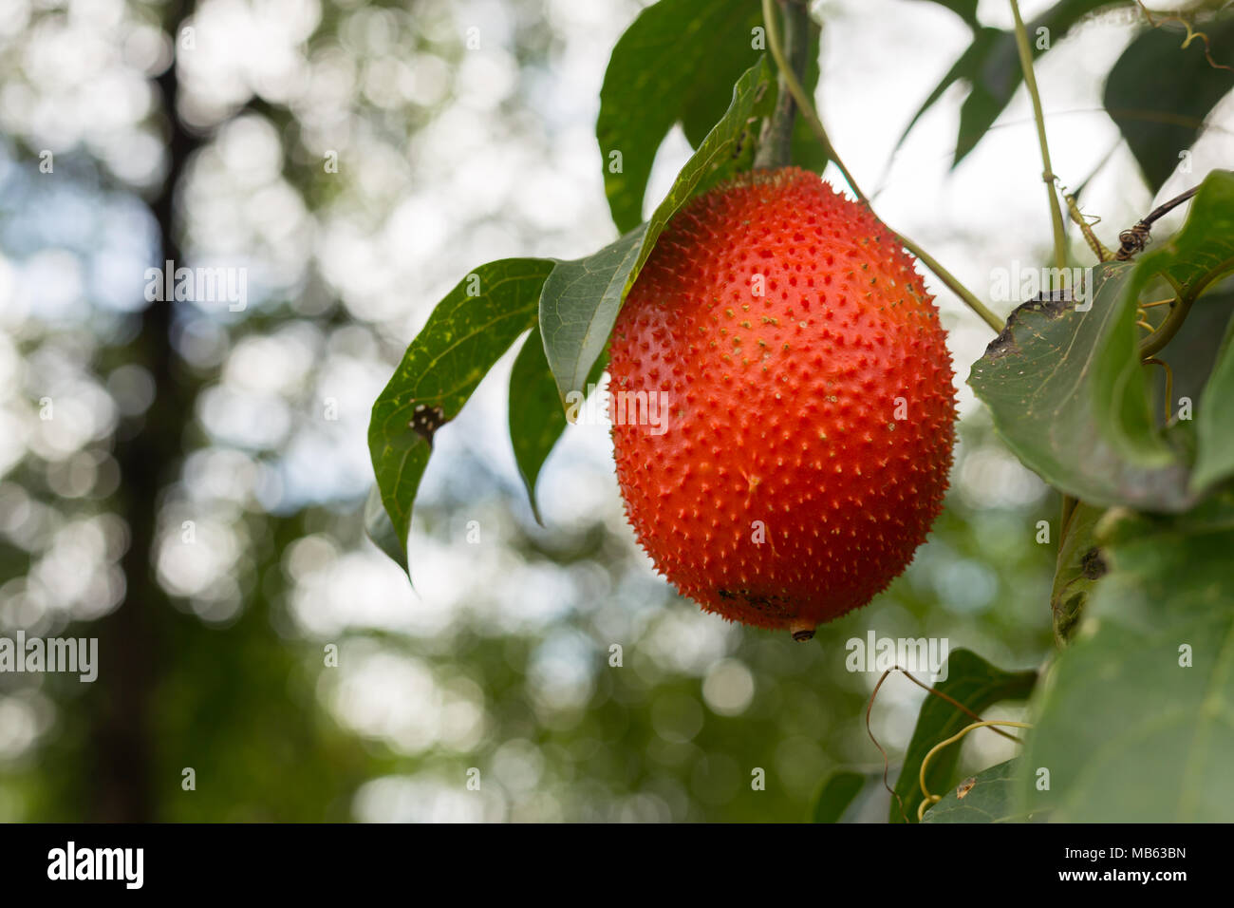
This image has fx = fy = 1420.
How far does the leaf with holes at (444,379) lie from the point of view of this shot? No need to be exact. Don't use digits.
forty-one centimetres
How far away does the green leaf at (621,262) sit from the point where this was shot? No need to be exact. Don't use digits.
thirty-eight centimetres
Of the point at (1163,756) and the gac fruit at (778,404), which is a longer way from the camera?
the gac fruit at (778,404)
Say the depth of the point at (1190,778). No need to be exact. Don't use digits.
twenty-seven centimetres
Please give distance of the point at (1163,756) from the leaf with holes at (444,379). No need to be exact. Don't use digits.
twenty-two centimetres
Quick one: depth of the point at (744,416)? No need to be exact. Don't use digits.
thirty-eight centimetres
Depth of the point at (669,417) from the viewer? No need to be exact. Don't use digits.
forty centimetres
